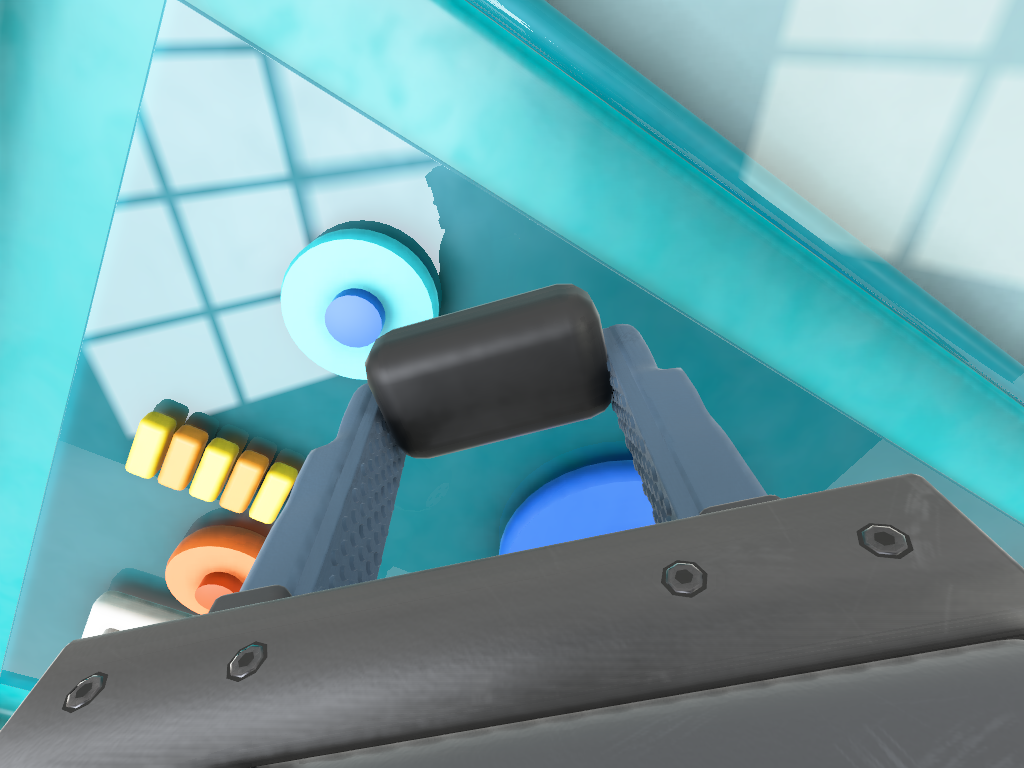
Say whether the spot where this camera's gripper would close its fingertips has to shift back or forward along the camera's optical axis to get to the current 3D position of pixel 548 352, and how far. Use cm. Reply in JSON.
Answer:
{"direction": "back", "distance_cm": 2.9}

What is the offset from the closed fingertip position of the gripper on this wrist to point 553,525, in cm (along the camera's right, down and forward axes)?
(2.9, 8.7, 17.5)

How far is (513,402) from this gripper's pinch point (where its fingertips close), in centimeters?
2.3

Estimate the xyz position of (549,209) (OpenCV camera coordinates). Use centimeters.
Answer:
(1.9, -8.6, 26.2)

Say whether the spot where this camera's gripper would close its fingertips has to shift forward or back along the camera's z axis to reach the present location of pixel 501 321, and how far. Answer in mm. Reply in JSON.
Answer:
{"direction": "back", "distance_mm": 29}

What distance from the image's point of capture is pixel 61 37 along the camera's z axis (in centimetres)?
22.2

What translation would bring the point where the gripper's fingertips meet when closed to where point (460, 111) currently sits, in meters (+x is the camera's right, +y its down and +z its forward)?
(-0.020, -0.123, 0.087)

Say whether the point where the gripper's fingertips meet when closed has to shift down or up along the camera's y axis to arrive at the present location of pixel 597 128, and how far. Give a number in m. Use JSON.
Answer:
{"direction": "up", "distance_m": 0.118}

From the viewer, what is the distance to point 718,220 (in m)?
0.267

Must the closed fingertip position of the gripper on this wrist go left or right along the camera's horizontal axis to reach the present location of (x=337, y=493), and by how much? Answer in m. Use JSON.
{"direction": "left", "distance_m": 0.032}

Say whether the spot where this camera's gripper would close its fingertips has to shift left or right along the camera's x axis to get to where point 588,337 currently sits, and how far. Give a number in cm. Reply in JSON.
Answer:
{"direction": "right", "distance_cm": 2.1}

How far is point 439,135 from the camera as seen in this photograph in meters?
0.244

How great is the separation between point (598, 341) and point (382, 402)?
0.055m

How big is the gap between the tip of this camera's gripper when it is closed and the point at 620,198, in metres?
0.152

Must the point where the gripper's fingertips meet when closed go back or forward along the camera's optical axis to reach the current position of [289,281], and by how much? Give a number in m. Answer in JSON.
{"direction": "forward", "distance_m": 0.097}

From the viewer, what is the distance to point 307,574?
9.0cm

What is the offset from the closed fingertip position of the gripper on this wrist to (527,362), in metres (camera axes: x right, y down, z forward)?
(0.007, -0.005, -0.028)

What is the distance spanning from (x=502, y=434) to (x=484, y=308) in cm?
3.2

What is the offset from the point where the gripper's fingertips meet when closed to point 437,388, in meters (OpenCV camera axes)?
(-0.014, 0.001, -0.025)

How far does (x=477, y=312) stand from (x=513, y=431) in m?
0.031
